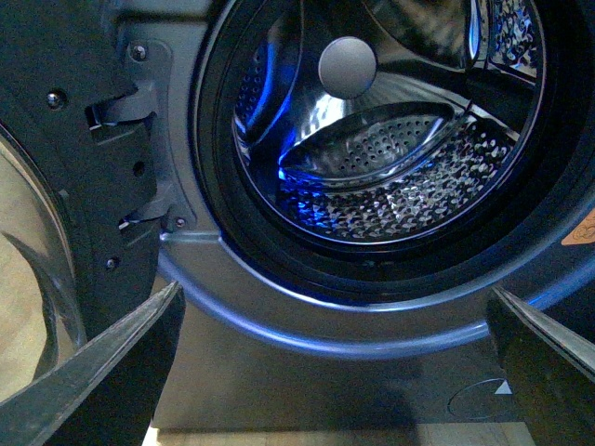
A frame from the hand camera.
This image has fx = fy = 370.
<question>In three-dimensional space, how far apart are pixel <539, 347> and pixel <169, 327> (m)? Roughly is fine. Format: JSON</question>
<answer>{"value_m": 0.08}</answer>
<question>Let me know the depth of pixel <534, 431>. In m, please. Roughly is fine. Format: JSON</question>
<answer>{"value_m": 0.08}</answer>
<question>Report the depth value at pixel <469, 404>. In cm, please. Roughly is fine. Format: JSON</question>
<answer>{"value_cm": 56}</answer>
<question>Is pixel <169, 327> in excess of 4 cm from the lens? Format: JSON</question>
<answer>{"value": true}</answer>
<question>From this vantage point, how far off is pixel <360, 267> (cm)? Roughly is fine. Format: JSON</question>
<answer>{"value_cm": 46}</answer>
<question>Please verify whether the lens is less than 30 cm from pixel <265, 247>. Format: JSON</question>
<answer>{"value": false}</answer>
